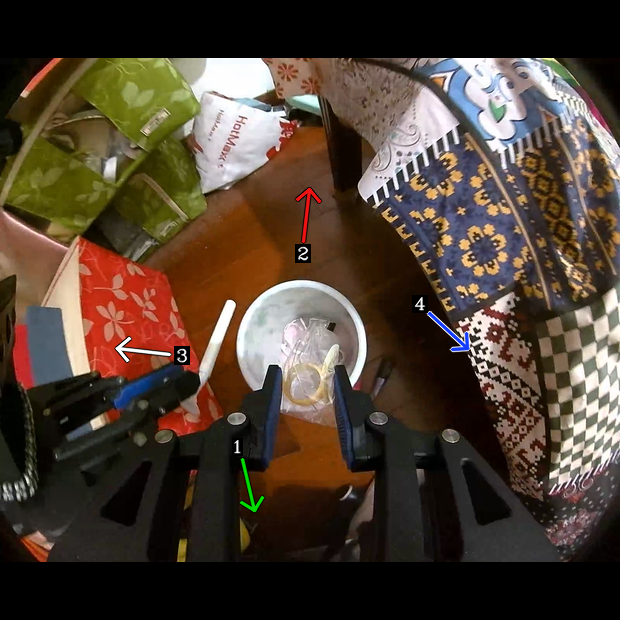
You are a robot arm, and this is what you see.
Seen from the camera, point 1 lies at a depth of 48.0 centimetres.
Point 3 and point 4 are 49.9 centimetres apart.
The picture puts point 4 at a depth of 17.7 centimetres.
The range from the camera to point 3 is 32.5 centimetres.
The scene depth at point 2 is 58.2 centimetres.
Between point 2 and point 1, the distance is 89.0 centimetres.
